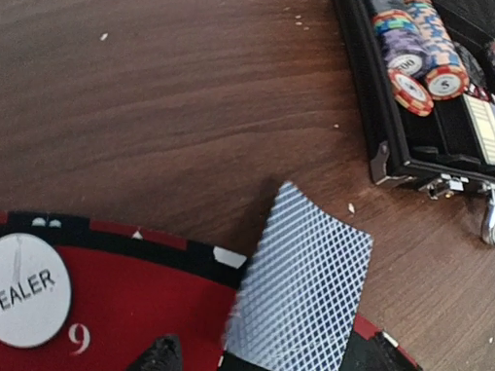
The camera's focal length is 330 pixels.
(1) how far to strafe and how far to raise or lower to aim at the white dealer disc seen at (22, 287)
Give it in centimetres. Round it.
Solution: You point straight at the white dealer disc seen at (22, 287) after moving 10 centimeters to the left and 0 centimeters up.
